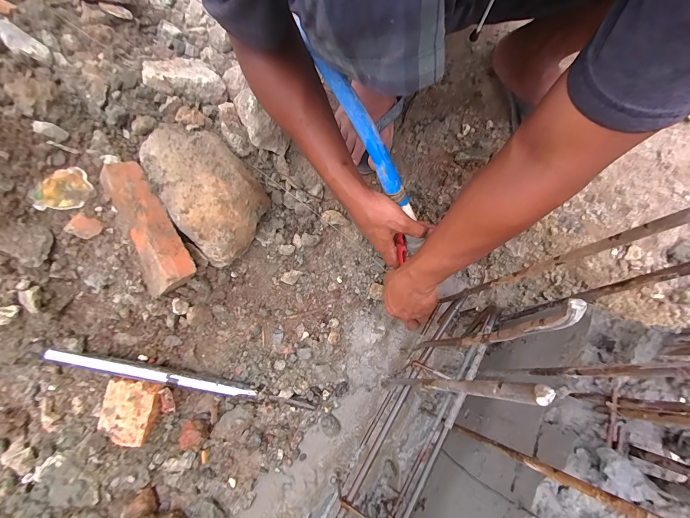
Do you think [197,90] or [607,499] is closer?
[607,499]

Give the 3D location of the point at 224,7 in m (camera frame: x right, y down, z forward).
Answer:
(-0.111, -0.231, 0.291)

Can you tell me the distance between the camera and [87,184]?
0.448 metres

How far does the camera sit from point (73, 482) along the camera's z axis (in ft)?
1.613

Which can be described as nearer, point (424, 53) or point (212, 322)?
point (424, 53)

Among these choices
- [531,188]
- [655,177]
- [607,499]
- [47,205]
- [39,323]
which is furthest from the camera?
[655,177]

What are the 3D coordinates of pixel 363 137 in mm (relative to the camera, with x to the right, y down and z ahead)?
(24, -153, 398)

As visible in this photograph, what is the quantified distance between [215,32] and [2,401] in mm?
747

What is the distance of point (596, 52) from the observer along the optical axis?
0.234 m

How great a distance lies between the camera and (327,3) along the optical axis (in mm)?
206

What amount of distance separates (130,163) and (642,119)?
57.1cm

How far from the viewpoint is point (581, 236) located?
531 mm

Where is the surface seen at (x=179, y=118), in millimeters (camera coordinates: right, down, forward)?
(-263, -224, 503)

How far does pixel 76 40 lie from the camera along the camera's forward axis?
1.579 feet

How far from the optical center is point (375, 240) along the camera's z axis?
46.8 centimetres

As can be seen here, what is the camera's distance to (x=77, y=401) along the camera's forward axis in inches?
20.03

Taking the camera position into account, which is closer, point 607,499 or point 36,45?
point 607,499

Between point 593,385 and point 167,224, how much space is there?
560 mm

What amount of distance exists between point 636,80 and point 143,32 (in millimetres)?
762

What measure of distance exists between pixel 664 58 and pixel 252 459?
678mm

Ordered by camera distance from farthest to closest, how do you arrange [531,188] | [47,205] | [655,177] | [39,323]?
[655,177] → [39,323] → [47,205] → [531,188]

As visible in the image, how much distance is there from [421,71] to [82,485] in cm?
72.5

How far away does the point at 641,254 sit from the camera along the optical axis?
517mm
